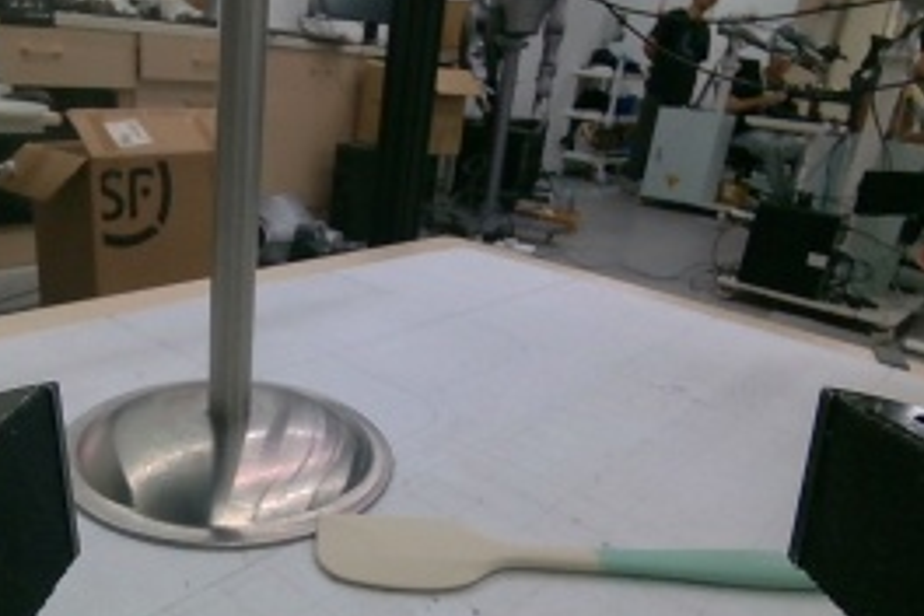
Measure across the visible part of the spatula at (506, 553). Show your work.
Real size ≈ 18.4 cm
Endpoints: (316, 553), (764, 553)
Size in pixels = 764 - 316 = 448 px
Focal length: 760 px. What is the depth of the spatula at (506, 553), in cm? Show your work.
Distance = focal length * real size / size in pixels = 760 * 18.4 / 448 = 31.2 cm
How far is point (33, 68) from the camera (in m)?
2.524
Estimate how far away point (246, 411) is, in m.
0.341
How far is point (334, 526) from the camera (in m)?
0.297
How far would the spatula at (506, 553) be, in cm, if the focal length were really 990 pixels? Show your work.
Distance = focal length * real size / size in pixels = 990 * 18.4 / 448 = 40.7 cm
